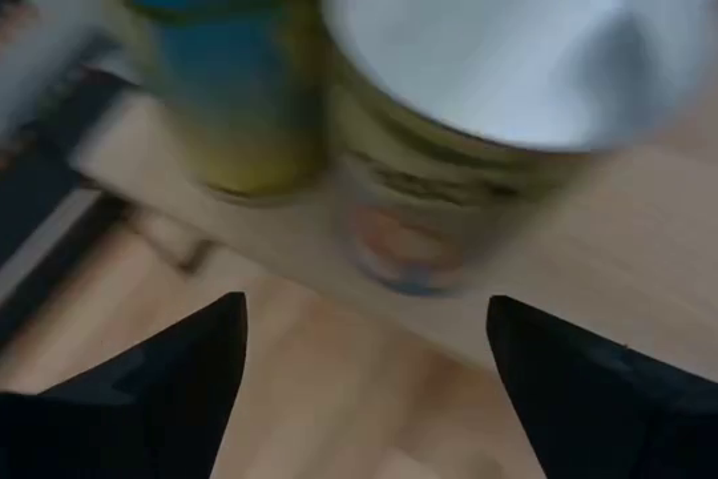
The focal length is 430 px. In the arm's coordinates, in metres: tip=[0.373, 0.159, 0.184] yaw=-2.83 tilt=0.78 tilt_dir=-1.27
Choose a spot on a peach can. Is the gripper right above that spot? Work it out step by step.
Peach can: pixel (468, 133)
Where the gripper would land: (352, 394)
Error right in the picture ≈ 0.012 m
Error up in the picture ≈ 0.016 m
Picture right, in the arm's axes = (cos(yaw), sin(yaw)) = (cos(-2.83), sin(-2.83)) = (-0.952, -0.307)
Picture up, in the arm's axes = (-sin(yaw), cos(yaw)) = (0.307, -0.952)
Move = error right × picture right + error up × picture up = 0.012 × (-0.952, -0.307) + 0.016 × (0.307, -0.952) = (-0.007, -0.019) m
Target = tip + move = (0.373, 0.159) + (-0.007, -0.019) = (0.366, 0.140) m
Distance to move = √((-0.007)² + (-0.019)²) = 0.02025 m
Lined up (within 0.02 m)? 0.02025 ≥ 0.02, so no
